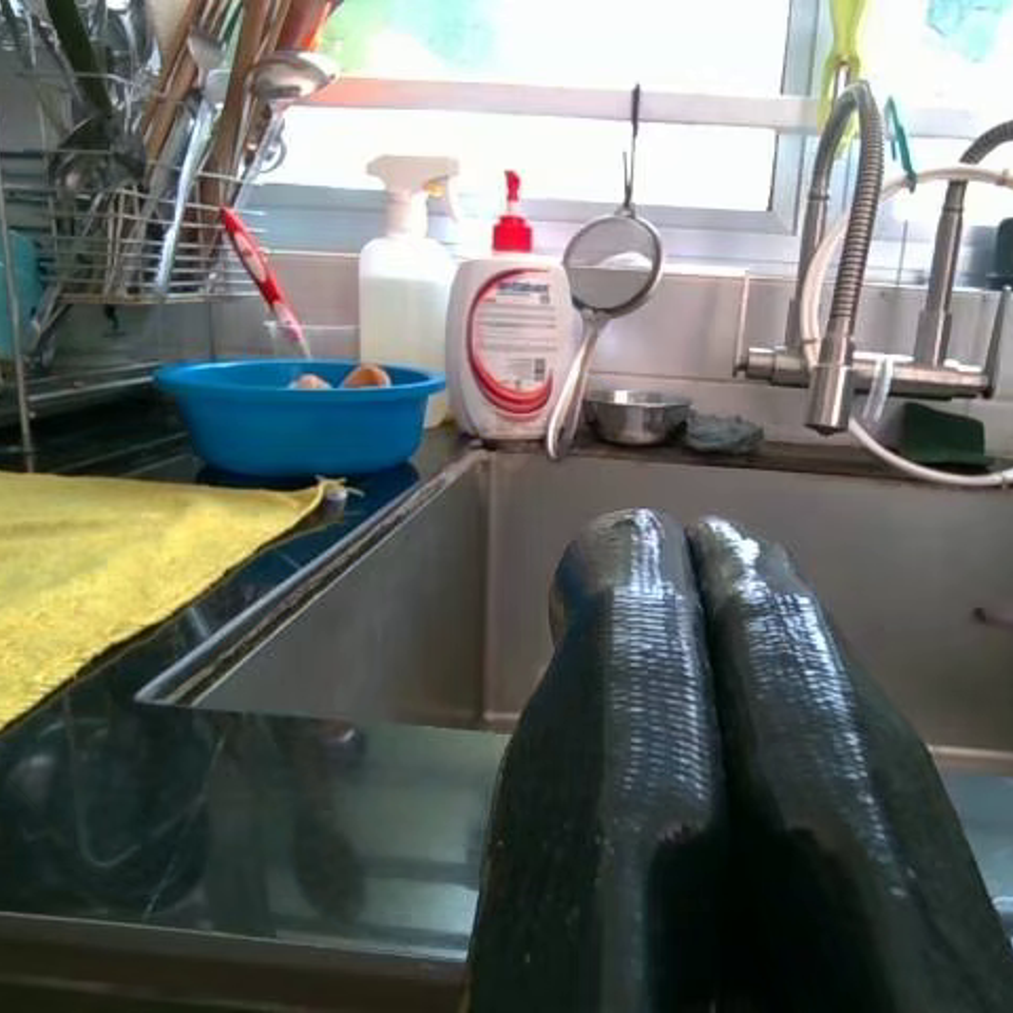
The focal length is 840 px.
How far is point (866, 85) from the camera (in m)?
0.499
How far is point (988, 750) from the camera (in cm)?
66.5
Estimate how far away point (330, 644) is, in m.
0.348
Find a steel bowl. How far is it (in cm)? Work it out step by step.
Location: (625, 416)
Opposite edges: (587, 417), (686, 417)
Size in pixels = 686 - 587 = 99 px
True size: about 7.6 cm
Depth = focal length * true size / size in pixels = 840 * 7.6 / 99 = 64.5 cm
